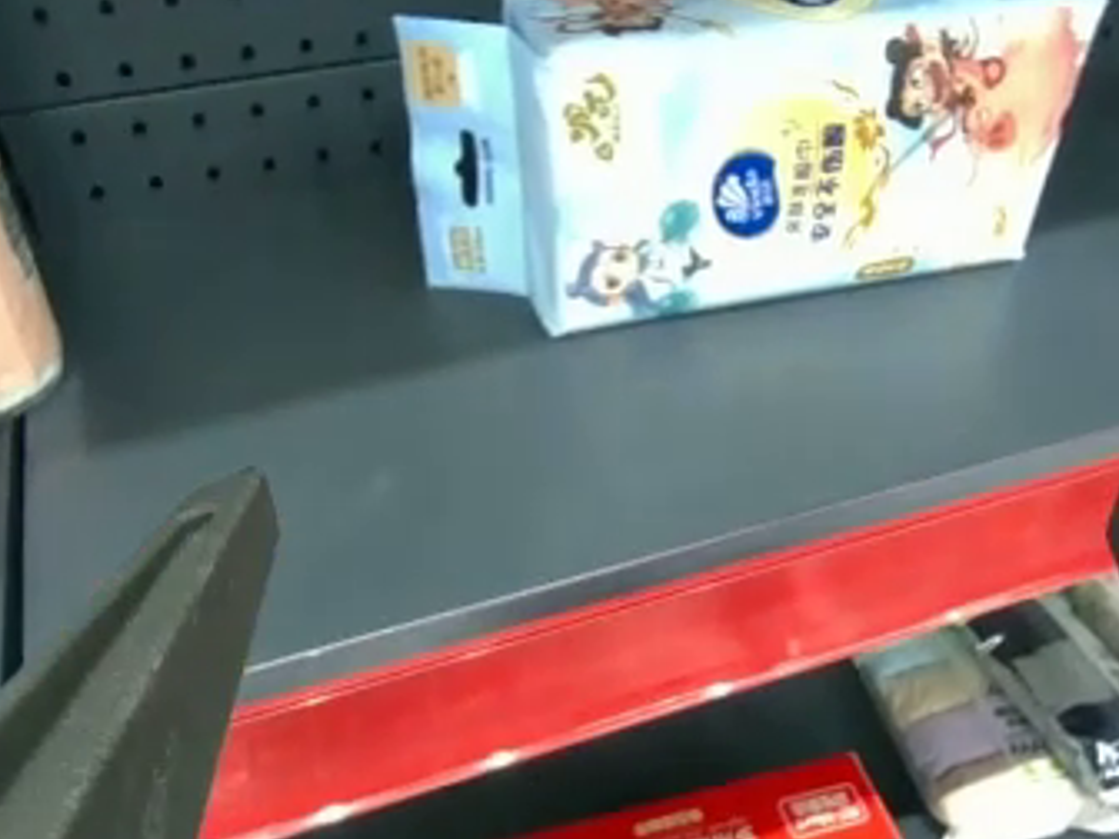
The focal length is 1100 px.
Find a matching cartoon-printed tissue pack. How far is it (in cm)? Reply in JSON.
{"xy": [711, 138], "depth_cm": 37.3}
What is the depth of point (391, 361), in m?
0.410
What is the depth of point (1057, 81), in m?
0.401
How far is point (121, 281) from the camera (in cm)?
46.1
